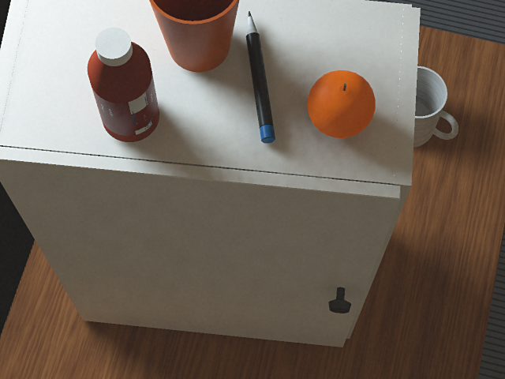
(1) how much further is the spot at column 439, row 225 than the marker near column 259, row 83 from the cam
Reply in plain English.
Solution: Approximately 0.62 meters.
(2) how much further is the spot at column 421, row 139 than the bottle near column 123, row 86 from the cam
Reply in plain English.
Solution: Approximately 0.75 meters.
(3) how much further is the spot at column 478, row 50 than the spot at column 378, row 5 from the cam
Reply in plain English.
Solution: Approximately 0.69 meters.
